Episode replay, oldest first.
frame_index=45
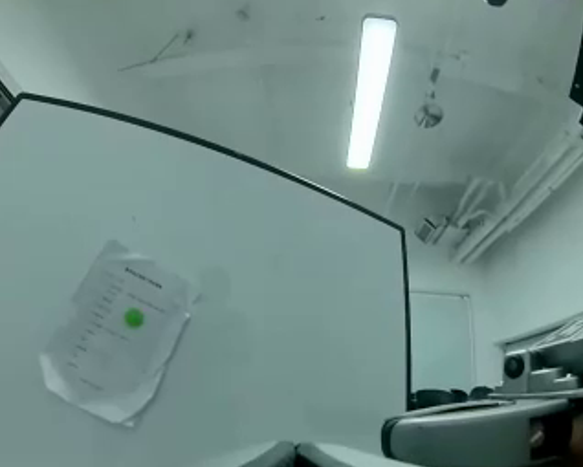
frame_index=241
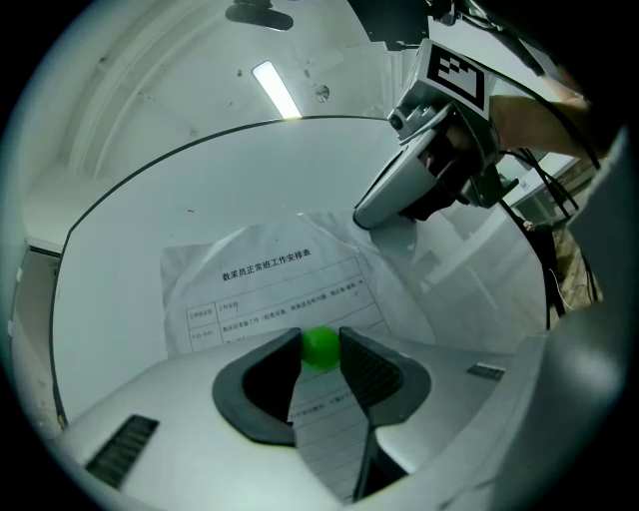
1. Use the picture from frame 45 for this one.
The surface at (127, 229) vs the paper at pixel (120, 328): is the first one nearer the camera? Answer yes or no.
no
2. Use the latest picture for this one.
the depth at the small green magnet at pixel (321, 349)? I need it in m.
0.10
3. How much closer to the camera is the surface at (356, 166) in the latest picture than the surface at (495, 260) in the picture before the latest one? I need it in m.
3.11
